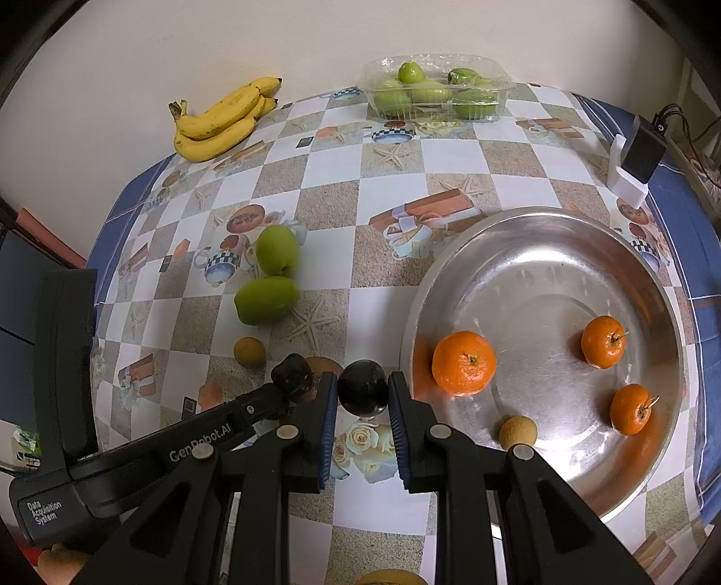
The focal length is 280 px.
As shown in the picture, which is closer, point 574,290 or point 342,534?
point 342,534

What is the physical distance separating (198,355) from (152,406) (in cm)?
9.5

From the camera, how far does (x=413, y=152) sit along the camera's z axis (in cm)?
26.0

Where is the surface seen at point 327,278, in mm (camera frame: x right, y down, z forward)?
(-26, -26, 229)

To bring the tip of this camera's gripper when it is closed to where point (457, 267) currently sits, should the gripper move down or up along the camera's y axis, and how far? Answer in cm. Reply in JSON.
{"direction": "up", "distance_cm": 6.5}

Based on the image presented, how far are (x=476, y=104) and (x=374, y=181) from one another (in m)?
0.164

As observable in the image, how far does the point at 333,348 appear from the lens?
8.15 inches

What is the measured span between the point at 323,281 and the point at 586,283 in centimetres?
22.3

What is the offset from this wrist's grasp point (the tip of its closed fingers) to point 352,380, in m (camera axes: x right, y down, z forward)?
(-0.004, -0.005, -0.007)

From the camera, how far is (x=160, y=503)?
44 millimetres

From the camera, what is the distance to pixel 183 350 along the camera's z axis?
0.243m

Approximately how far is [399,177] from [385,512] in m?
0.289

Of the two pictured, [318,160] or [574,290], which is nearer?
[574,290]

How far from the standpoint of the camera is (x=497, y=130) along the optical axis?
0.822ft

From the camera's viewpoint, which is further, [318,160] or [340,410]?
[318,160]

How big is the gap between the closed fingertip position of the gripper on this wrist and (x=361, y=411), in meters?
0.013

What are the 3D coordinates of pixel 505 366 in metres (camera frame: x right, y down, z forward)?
(0.102, 0.040, 0.170)

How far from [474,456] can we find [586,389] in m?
0.158

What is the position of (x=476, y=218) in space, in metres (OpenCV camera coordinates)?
(0.103, -0.079, 0.216)

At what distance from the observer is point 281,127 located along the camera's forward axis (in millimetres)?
354

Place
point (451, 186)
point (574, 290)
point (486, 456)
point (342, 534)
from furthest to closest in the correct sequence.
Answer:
point (451, 186), point (574, 290), point (342, 534), point (486, 456)

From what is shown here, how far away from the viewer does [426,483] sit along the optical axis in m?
0.066

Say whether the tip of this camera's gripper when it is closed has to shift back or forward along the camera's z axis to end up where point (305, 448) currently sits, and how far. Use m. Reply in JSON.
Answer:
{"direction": "back", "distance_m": 0.054}

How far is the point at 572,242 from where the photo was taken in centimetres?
17.1

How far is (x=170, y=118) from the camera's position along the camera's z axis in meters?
0.375

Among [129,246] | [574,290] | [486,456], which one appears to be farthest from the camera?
[129,246]

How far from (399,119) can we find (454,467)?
365mm
